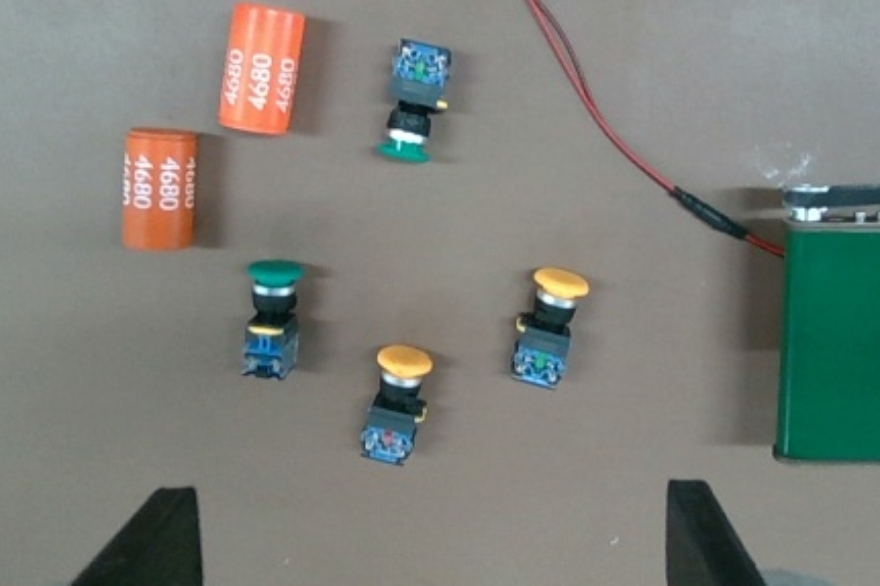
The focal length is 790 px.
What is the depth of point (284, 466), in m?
0.59
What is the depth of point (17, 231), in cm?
57.2
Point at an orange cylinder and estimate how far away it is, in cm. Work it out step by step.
Location: (266, 35)
Opposite edges: (252, 132), (270, 7)
Apparent size = √((270 − 252)² + (132 − 7)²) = 126 px
Physical size ≈ 8.1 cm
Distance = focal length × physical size / apparent size = 790 × 8.1 / 126 = 50.8 cm
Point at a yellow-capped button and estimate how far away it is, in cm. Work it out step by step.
Location: (560, 284)
Opposite edges: (533, 276), (589, 290)
Apparent size = √((589 − 533)² + (290 − 276)²) = 58 px
Physical size ≈ 3.9 cm
Distance = focal length × physical size / apparent size = 790 × 3.9 / 58 = 53.1 cm
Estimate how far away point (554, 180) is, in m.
0.56
